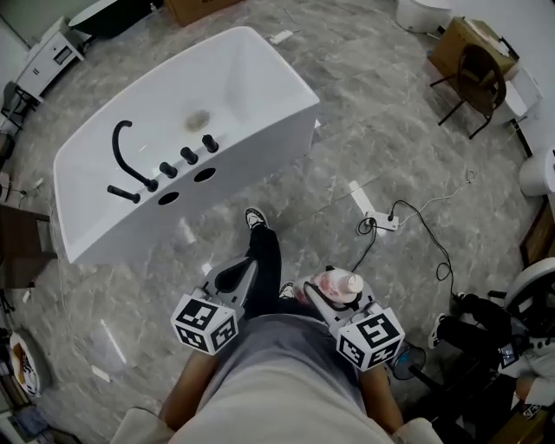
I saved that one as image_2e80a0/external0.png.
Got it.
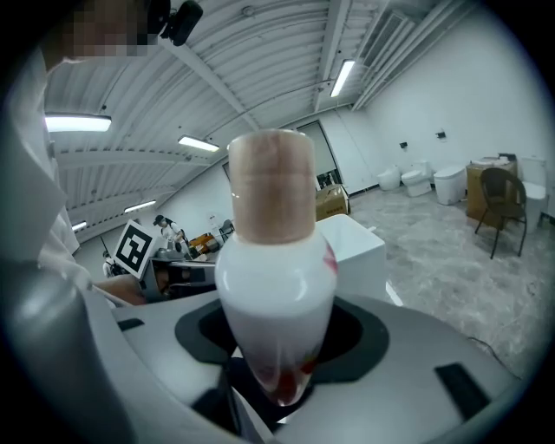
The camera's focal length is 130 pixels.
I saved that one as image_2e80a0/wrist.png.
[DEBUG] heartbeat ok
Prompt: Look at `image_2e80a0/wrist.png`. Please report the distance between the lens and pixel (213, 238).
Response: 462 centimeters

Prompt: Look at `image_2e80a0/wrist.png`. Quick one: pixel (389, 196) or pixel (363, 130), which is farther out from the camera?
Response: pixel (363, 130)

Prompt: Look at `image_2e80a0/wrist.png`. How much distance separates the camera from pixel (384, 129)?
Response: 258 centimeters

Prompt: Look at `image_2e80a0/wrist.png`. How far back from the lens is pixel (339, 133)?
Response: 343 centimeters

